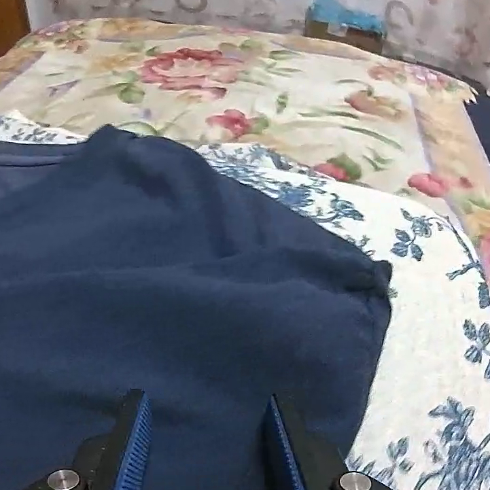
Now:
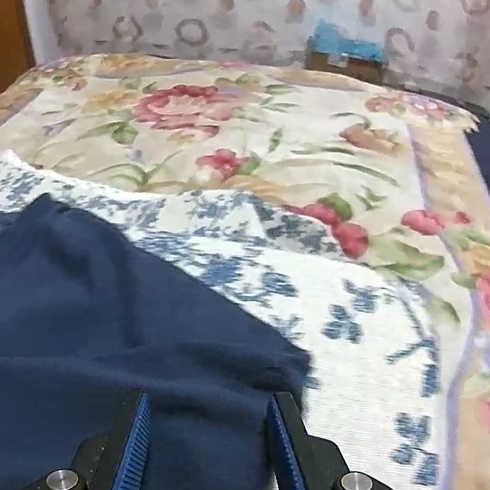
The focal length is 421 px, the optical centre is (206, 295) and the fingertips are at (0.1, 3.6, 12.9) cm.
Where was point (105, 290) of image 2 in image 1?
[189, 207]
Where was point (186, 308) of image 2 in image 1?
[274, 223]
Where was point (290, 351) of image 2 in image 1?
[373, 260]
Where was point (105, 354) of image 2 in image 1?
[198, 263]
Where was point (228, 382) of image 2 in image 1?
[322, 283]
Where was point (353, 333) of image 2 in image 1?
[416, 252]
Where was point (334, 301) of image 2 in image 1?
[396, 226]
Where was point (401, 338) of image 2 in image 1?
[456, 260]
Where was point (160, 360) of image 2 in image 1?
[256, 267]
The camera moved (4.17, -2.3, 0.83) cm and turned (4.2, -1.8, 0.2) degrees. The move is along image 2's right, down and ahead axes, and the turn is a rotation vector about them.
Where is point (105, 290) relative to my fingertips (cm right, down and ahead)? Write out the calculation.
Same point in image 1: (189, 207)
Lens distortion: small
Without the rotation = (189, 207) rotated by (-4.2, 1.8, -0.2) degrees = (202, 239)
Disparity in x = 202 - 105 = 97 px
Pixels from centre = 202 - 206 = -4 px
Depth = (focal length * move right - pixels from centre * move ahead) / disparity = (421 * 4.17 - (-4) * 0.83) / 97 = (1755.57 - (-3.32)) / 97 = 1758.89 / 97 = 18.1 cm
Right of the camera ≈ -4.5 cm
Down from the camera ≈ -0.2 cm
Offset = (right, down, depth) - fingertips = (-4.5, -0.2, 18.1) - (0.1, 3.6, 12.9) = (-4.6, -3.8, 5.2) cm
Is that point where the fingertips would close? no
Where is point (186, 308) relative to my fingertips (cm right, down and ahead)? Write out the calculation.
Same point in image 1: (274, 223)
Lens distortion: small
Without the rotation = (274, 223) rotated by (-4.2, 1.8, -0.2) degrees = (287, 254)
Disparity in x = 287 - 186 = 101 px
Pixels from centre = 287 - 206 = 81 px
Depth = (focal length * move right - pixels from centre * move ahead) / disparity = (421 * 4.17 - 81 * 0.83) / 101 = (1755.57 - 67.23) / 101 = 1688.34 / 101 = 16.7 cm
Right of the camera = (x - centre x) * depth / focal length = (186 - 206) * 16.7 / 421 = -0.8 cm
Down from the camera = (y - centre y) * depth / focal length = (308 - 295) * 16.7 / 421 = 0.5 cm
Offset = (right, down, depth) - fingertips = (-0.8, 0.5, 16.7) - (0.1, 3.6, 12.9) = (-0.9, -3.1, 3.8) cm
Is that point where the fingertips would close? no
